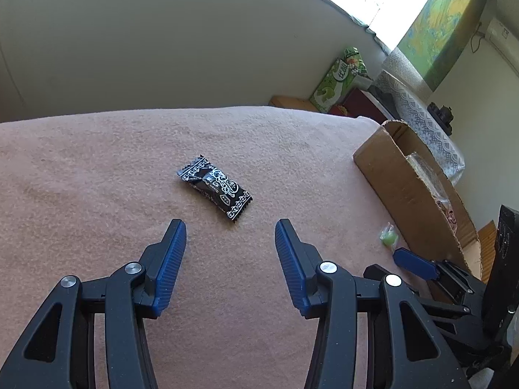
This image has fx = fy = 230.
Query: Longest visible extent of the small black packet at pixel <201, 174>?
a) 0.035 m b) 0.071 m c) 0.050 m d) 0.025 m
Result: c) 0.050 m
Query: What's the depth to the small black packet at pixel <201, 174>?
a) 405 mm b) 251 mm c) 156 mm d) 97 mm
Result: c) 156 mm
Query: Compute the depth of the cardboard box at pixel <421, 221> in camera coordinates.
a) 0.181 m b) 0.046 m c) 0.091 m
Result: a) 0.181 m
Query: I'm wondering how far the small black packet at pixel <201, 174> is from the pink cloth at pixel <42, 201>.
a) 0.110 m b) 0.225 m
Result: a) 0.110 m
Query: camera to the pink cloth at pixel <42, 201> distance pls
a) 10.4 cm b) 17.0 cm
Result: a) 10.4 cm
